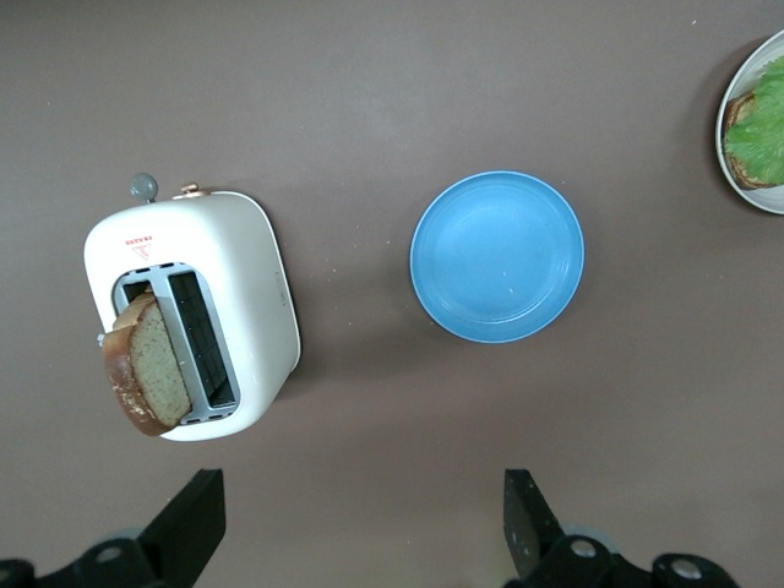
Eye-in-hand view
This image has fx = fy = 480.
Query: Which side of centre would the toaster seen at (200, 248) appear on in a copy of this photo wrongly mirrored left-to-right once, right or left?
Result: right
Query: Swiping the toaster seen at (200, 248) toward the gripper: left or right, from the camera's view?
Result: right
